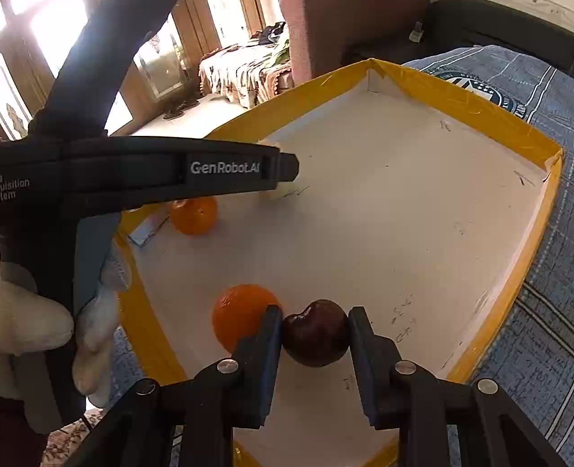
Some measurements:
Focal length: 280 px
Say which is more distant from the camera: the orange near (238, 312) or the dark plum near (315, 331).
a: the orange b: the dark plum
a
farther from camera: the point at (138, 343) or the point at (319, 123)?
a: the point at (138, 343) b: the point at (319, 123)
b
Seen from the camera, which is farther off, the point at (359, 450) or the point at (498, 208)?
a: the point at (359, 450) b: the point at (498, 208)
b
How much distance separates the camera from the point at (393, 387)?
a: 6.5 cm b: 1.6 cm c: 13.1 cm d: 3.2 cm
a
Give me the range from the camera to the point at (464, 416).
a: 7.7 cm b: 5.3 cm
b
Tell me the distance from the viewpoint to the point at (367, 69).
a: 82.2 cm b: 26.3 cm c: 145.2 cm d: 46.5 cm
b
